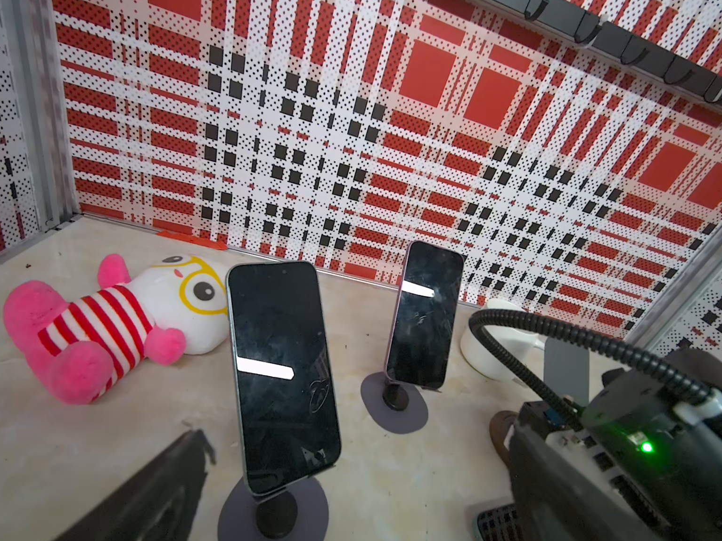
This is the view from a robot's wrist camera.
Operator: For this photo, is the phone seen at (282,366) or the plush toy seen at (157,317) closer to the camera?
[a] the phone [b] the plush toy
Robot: a
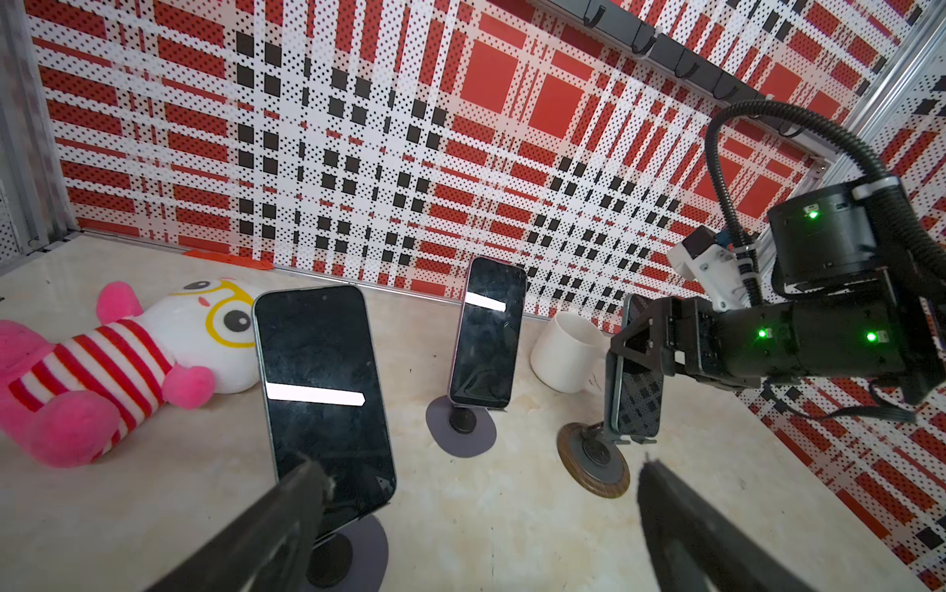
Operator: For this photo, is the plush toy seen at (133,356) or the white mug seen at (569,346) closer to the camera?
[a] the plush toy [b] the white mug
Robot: a
